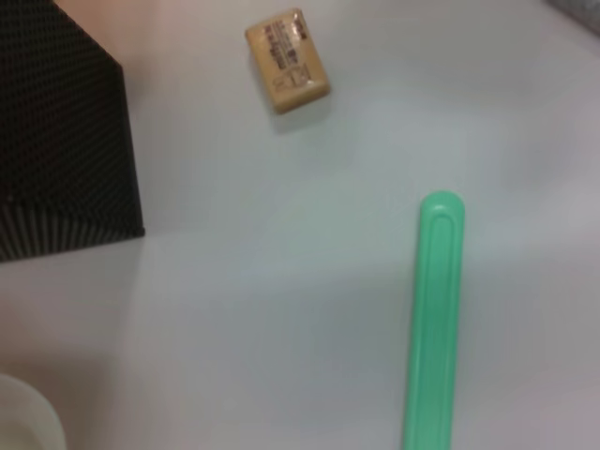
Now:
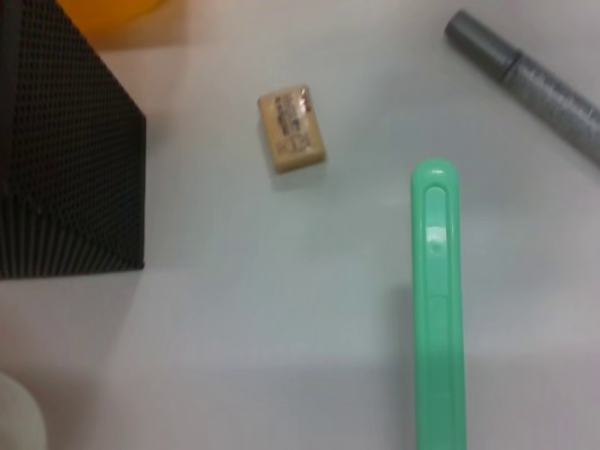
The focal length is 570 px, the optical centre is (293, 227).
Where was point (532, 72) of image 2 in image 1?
out of view
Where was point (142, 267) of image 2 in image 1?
[142, 234]
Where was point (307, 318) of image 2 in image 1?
[328, 270]
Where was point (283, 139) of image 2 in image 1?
[280, 74]
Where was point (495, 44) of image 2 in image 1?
out of view
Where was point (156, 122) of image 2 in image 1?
[134, 70]
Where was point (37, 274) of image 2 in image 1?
[31, 255]
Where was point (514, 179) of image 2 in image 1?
[543, 91]
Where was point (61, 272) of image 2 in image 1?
[55, 250]
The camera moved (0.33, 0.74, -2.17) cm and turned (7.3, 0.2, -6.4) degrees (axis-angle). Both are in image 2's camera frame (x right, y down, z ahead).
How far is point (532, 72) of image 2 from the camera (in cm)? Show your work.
In image 1: out of view, so can't triangulate
Depth by eye ≈ 23.0 cm
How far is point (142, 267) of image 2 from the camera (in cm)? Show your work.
In image 1: (142, 234)
Lens distortion: small
Corrected for the turn = (142, 234) rotated by (-7.3, -0.2, 6.4) degrees = (135, 290)
Shift in y = 290 − 267 = 23 px
Pixels from centre = 290 − 227 = 63 px
Depth = (focal length × move down − pixels from centre × move ahead) ÷ shift = (570 × 0.74 − 63 × (-2.17)) ÷ 23 = (421.8 − (-136.71)) ÷ 23 = 558.51 ÷ 23 = 24.3 cm
